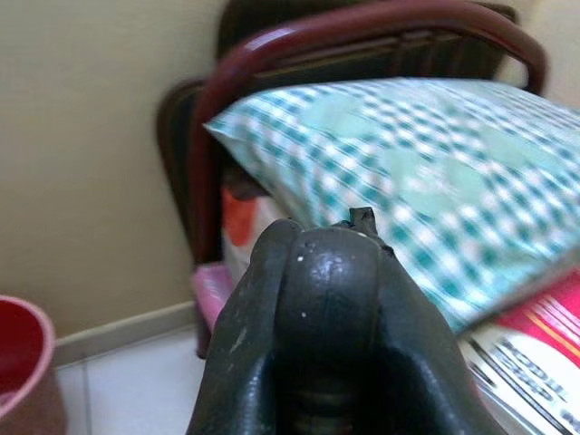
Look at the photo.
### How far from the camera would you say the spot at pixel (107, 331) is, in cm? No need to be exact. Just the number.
86

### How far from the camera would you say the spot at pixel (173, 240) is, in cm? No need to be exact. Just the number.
80

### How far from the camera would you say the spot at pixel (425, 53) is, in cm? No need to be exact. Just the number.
67

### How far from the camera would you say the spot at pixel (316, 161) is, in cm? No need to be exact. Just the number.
38

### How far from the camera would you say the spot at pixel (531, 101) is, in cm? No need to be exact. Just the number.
59

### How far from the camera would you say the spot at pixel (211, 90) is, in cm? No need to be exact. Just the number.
53

